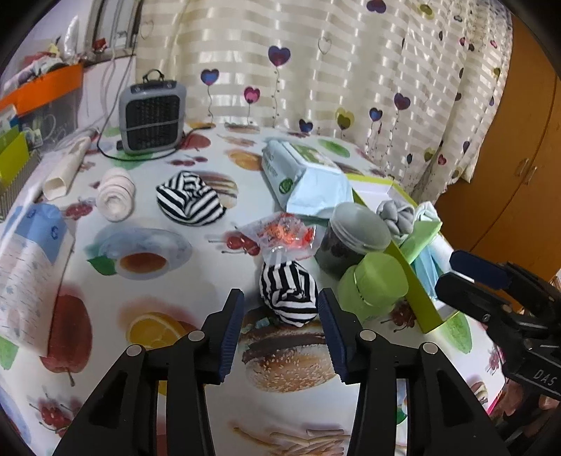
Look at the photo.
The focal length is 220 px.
Check whether the distance from the camera to the green jar at column 373, row 284 is below 4.1 inches.
no

how far is the green jar at column 373, row 284 from the tablecloth at column 175, row 288 in real life
(in inches)
about 6.8 inches

does the tablecloth at column 175, row 288 sit further than 12 inches away from the lens
no

Is the distance from the camera to the point at column 258, row 278 greater than the distance to the point at column 283, row 71?
no

Measure the point at column 237, row 95 to the point at column 283, row 71, straight line. (in inches)
about 5.9 inches

For the point at column 237, row 95 and the point at column 268, row 416, which is farther from the camera?
the point at column 237, row 95

Quick one: depth of the point at column 219, row 100 in inches?
about 17.9 inches

